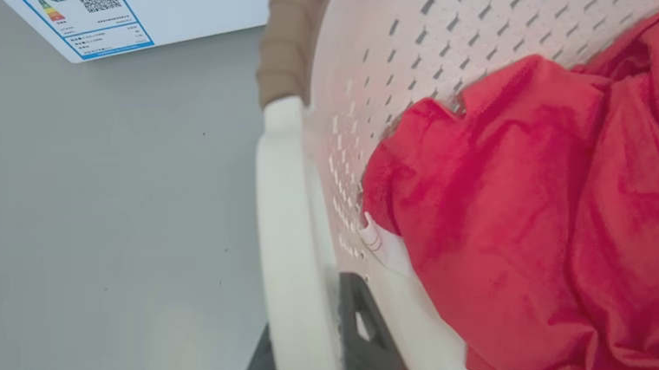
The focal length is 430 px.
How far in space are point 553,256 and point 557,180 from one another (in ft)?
0.109

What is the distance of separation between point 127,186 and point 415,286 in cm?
15.6

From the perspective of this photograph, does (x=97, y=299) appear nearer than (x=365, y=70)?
No

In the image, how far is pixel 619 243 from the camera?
0.172 meters

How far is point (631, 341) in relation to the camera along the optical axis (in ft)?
0.556

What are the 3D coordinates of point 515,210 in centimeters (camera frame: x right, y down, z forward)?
(8.2, 1.1, 19.0)

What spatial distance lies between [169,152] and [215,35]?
67 mm

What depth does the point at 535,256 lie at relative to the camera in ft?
0.615

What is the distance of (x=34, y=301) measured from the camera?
0.210 meters

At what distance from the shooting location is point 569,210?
7.34 inches

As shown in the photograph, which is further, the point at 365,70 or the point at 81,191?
the point at 81,191

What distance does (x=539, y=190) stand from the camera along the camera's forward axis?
0.189m

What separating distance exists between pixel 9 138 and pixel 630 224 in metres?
0.298

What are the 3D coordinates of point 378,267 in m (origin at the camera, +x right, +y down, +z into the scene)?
(0.023, 0.040, 0.204)

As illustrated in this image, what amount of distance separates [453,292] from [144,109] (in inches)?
7.13

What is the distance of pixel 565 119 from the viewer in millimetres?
186

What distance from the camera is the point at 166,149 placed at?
0.228 m

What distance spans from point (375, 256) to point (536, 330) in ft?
0.264

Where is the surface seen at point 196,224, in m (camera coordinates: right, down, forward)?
(-0.070, 0.021, 0.222)

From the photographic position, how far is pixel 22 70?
0.234 metres
